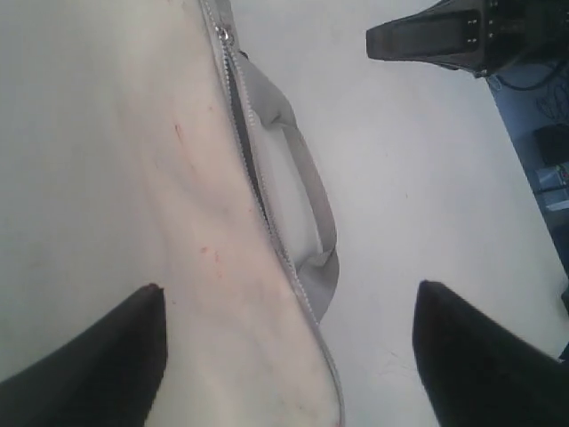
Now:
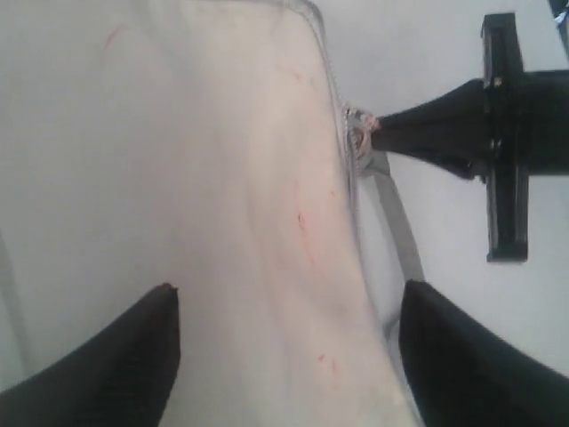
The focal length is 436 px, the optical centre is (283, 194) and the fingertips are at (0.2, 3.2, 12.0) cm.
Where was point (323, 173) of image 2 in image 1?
[200, 91]
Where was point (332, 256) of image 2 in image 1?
[215, 162]
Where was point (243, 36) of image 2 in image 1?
out of view
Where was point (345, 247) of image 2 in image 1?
[228, 155]
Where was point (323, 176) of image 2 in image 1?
[200, 94]
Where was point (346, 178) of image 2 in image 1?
[225, 95]
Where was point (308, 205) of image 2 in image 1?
[184, 118]
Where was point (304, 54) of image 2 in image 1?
out of view
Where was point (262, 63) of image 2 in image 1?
out of view
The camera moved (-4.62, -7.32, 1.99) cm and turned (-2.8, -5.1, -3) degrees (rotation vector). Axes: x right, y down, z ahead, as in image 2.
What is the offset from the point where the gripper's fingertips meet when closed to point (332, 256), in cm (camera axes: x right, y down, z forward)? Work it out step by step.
Match in image 1: (215, 162)
Lens distortion: small
With the camera's turn undone = (215, 162) rotated by (2.8, 5.1, 3) degrees = (256, 138)
Parallax in y = 138 - 256 = -118 px
Pixels from centre = 138 - 194 = -56 px
Depth = (focal length * move down - pixels from centre * move ahead) / parallax = (436 * (-7.32) - (-56) * 1.99) / (-118) = (-3191.52 - (-111.44)) / (-118) = -3080.08 / (-118) = 26.1 cm
Right of the camera = (x - centre x) * depth / focal length = (332 - 283) * 26.1 / 436 = 2.9 cm
Down from the camera = (y - centre y) * depth / focal length = (256 - 194) * 26.1 / 436 = 3.7 cm
Offset = (right, down, depth) - fingertips = (2.9, 3.7, 26.1) - (0.2, 3.2, 12.0) = (2.7, 0.5, 14.1) cm
Would closing now pinch that exact spot? no
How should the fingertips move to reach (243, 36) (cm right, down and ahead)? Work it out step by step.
Match in image 1: out of view, so can't triangulate
Estimated depth ≈ 25.2 cm
Right of the camera = (x - centre x) * depth / focal length = (243 - 283) * 25.2 / 436 = -2.3 cm
Down from the camera = (y - centre y) * depth / focal length = (36 - 194) * 25.2 / 436 = -9.1 cm
Offset = (right, down, depth) - fingertips = (-2.3, -9.1, 25.2) - (0.2, 3.2, 12.0) = (-2.5, -12.3, 13.2) cm
Would closing now pinch that exact spot? no
